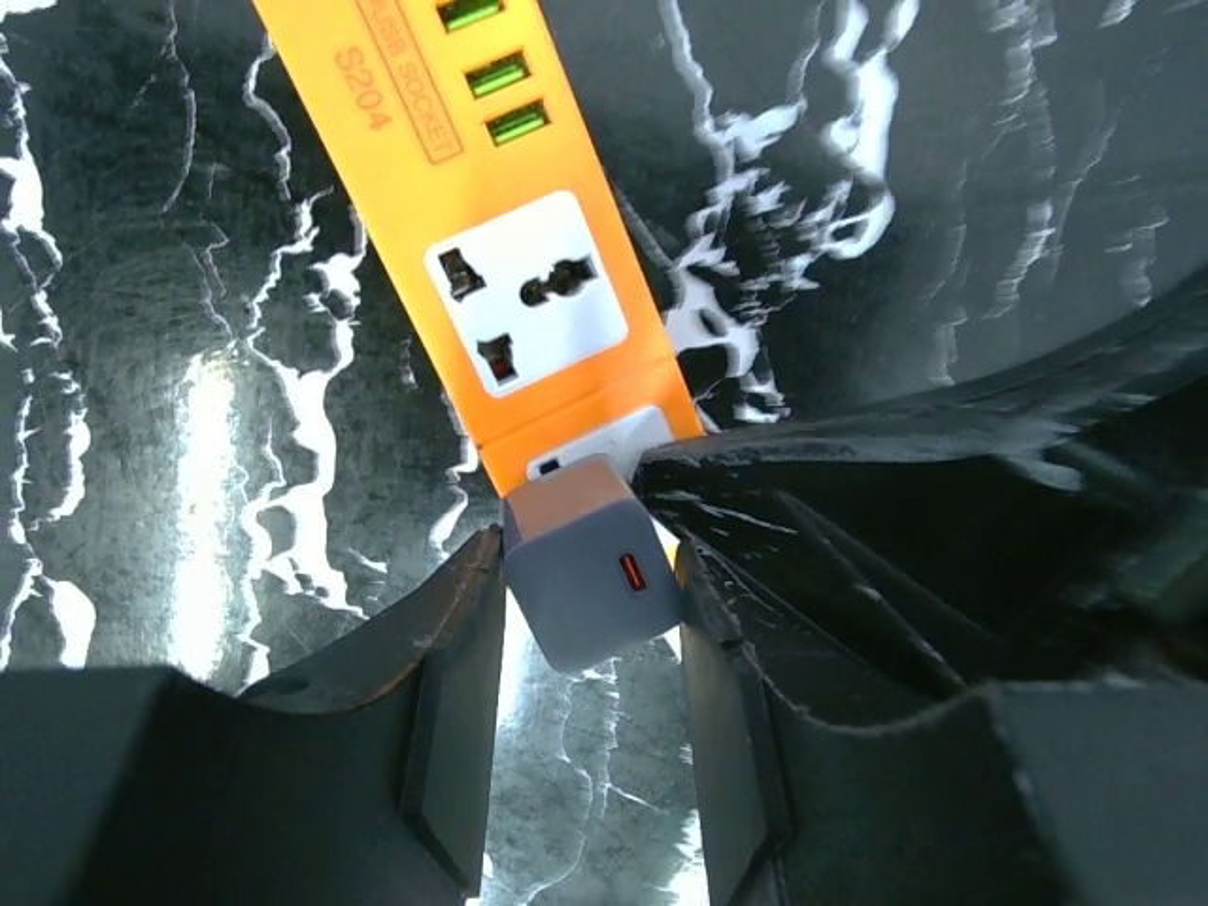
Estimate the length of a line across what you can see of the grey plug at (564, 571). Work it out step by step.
Real size ≈ 2.7 cm
Edges: (514, 594), (655, 530)
Size in pixels = sqrt((655 - 514)^2 + (594 - 530)^2) = 155 px
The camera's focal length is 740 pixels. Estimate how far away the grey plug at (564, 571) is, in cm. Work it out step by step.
Distance from the camera = focal length * real size / size in pixels = 740 * 2.7 / 155 = 12.9 cm
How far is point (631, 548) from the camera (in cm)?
13.2
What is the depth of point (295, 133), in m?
0.163
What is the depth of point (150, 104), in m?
0.156
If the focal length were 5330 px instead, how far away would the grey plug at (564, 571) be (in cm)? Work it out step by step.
Distance from the camera = focal length * real size / size in pixels = 5330 * 2.7 / 155 = 92.8 cm
